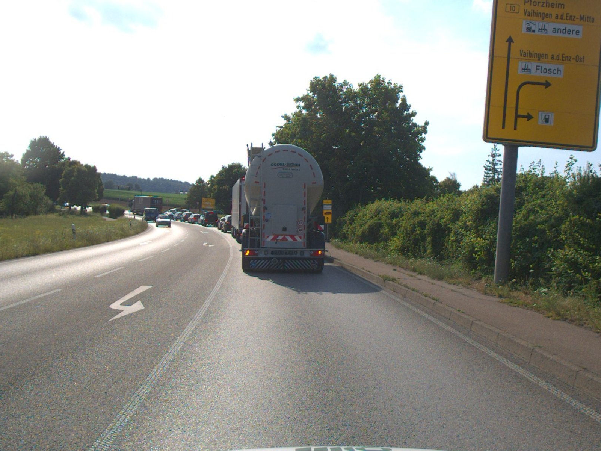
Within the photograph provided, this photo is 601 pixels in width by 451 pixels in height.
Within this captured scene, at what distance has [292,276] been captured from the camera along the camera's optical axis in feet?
56.6

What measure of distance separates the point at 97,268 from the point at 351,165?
2886cm

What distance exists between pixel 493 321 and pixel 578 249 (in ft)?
10.9

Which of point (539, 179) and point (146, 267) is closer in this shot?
point (539, 179)

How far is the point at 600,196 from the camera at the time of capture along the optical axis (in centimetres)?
1051

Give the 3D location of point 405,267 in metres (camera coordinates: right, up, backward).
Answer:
(3.35, -1.28, -19.24)

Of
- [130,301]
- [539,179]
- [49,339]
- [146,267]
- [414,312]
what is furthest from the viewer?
[146,267]

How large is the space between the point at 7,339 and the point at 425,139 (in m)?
44.4

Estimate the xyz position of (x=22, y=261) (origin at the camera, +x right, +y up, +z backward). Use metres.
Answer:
(-9.07, -1.10, -19.96)

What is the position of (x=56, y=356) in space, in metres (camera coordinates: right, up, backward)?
(-2.69, -1.38, -6.74)

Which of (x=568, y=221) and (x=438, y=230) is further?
(x=438, y=230)

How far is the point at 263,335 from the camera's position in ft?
26.4

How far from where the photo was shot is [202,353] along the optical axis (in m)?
7.01

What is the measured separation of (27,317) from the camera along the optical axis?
364 inches

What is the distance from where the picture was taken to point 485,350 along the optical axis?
24.4 ft

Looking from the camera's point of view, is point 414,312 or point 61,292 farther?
point 61,292

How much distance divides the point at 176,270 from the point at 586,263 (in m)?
11.7

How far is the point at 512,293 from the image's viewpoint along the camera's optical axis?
11.6 m

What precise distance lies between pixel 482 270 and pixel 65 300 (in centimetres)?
989

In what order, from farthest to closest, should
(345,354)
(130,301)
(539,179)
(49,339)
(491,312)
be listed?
(539,179), (130,301), (491,312), (49,339), (345,354)

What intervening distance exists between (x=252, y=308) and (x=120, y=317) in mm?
2308

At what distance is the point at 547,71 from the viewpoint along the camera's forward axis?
13.0 metres

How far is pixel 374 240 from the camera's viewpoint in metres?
29.1
